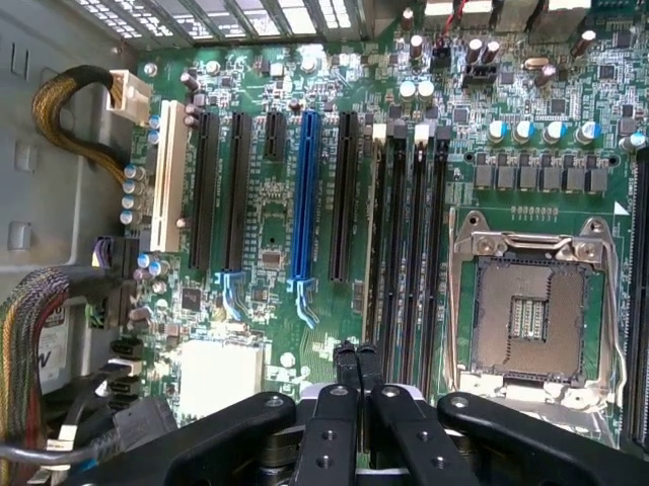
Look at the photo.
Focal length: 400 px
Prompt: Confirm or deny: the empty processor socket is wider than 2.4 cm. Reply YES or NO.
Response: YES

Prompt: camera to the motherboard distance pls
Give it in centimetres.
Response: From the lens, the motherboard is about 22.6 cm away.

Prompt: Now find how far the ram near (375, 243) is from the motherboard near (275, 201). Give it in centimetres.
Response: A string stretched from the motherboard to the ram would measure 6.1 cm.

